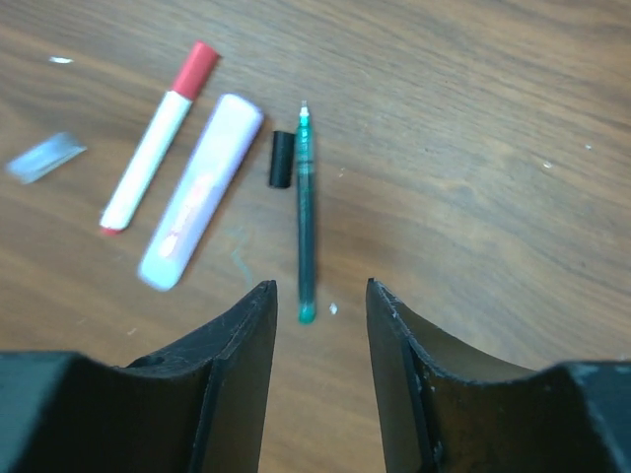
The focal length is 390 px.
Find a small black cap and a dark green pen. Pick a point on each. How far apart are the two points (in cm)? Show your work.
Small black cap: pixel (281, 165), depth ≈ 21.0 cm
Dark green pen: pixel (306, 176), depth ≈ 21.1 cm
Gap in the image plane ≈ 1.5 cm
Depth gap = 21.1 − 21.0 = 0.1 cm
Distance = √(gap in the image plane² + depth gap²) = √(1.5² + 0.1²) = 1.5 cm
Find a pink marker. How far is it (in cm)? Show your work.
Location: (174, 107)
Edge pixels: (106, 233), (208, 45)
Size in pixels = √((208 − 106)² + (233 − 45)²) = 214 px
True size ≈ 12.2 cm
Depth = focal length × true size ÷ size in pixels = 390 × 12.2 ÷ 214 = 22.2 cm
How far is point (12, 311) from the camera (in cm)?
25.5
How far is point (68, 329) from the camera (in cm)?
25.3
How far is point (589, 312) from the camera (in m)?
0.213
